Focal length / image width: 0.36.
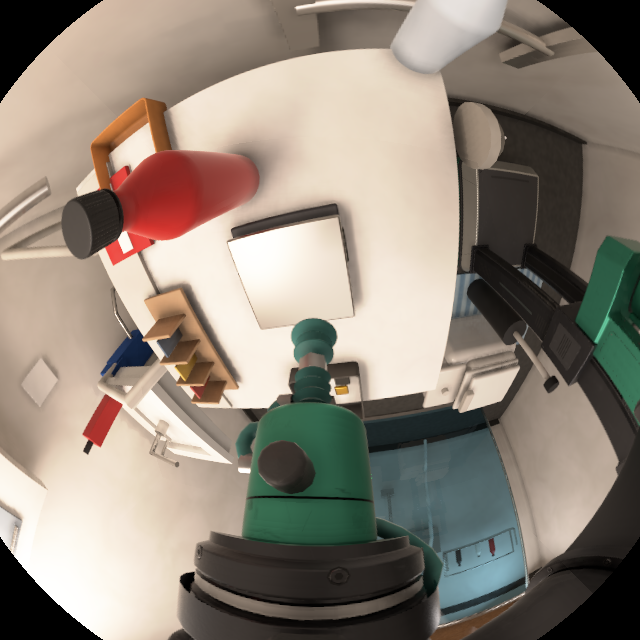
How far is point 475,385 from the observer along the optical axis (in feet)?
3.342

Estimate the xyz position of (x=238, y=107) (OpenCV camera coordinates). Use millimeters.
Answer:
(-97, -254, 184)

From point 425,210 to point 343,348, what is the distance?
0.255 m

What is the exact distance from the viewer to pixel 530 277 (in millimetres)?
1124

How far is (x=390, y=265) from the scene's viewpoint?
30.5cm

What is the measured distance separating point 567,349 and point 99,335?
173.6 centimetres

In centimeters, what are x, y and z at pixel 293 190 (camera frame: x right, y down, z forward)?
(-3.2, -15.7, 25.2)

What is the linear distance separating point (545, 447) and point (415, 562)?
286.0 centimetres

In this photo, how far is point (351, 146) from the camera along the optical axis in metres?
0.216

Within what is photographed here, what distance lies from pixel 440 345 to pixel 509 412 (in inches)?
115.97

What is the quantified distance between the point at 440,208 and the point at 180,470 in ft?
5.578

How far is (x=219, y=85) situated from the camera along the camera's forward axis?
16.1cm

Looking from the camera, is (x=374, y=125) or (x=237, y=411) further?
(x=237, y=411)

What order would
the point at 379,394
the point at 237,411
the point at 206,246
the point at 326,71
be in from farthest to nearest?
the point at 237,411 > the point at 379,394 > the point at 206,246 > the point at 326,71

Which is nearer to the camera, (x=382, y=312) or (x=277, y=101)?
(x=277, y=101)

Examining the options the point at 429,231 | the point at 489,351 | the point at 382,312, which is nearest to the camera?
the point at 429,231

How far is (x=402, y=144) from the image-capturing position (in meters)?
0.209

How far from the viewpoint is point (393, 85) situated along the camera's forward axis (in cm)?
16.2

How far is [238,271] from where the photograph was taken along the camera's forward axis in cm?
28.2

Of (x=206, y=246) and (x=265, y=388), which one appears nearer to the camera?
(x=206, y=246)

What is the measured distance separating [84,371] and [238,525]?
1756 millimetres

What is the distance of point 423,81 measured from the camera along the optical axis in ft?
0.499

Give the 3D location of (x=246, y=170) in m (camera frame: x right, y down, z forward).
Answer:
(-0.077, -0.156, 0.200)
